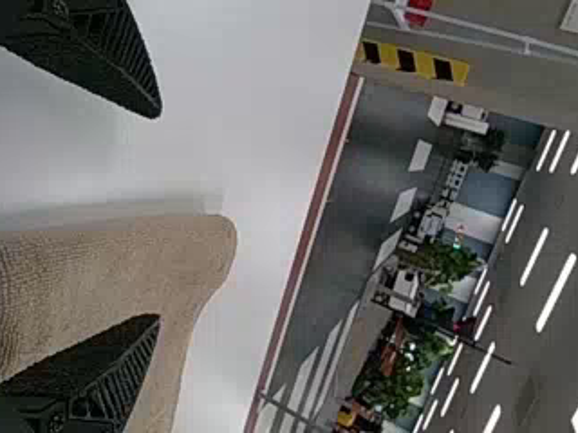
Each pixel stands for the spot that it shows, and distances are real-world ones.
point-to-point distance the point at (212,145)–the point at (389,202) = 19.0 ft
which farther the point at (389,202) or the point at (212,145) = the point at (389,202)
line length the point at (562,394) to the point at (342,260) = 9.1 ft
